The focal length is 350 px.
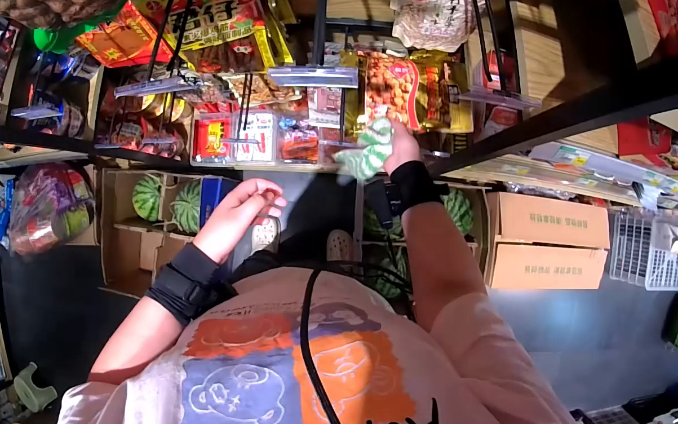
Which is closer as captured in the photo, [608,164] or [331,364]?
[331,364]

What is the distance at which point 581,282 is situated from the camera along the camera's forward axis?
3.706 ft

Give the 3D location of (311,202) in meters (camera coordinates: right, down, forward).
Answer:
(-0.111, -0.038, 1.396)

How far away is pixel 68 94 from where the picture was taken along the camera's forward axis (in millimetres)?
633

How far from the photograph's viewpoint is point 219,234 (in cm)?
39.5

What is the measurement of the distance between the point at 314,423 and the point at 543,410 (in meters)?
0.154

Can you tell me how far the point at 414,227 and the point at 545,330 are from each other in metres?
1.483

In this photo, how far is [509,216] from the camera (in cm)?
107.6

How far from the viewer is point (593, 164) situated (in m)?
0.595

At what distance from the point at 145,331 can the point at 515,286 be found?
3.993 ft

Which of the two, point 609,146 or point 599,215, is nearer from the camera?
point 609,146

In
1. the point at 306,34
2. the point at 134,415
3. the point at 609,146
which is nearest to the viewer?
the point at 134,415

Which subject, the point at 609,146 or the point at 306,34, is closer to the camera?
the point at 609,146

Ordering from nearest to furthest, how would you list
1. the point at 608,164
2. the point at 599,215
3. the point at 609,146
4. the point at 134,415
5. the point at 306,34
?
1. the point at 134,415
2. the point at 609,146
3. the point at 608,164
4. the point at 306,34
5. the point at 599,215

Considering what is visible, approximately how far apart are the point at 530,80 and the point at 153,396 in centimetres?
57.5

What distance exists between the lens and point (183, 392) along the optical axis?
198 mm

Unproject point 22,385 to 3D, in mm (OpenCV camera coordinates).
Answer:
(-1804, 929, 1158)

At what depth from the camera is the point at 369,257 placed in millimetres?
1389

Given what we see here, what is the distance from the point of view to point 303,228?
1410mm

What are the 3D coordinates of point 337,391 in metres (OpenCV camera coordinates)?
(0.001, 0.116, 0.205)

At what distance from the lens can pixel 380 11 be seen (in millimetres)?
670

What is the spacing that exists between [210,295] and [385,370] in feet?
0.863

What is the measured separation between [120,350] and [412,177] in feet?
1.488
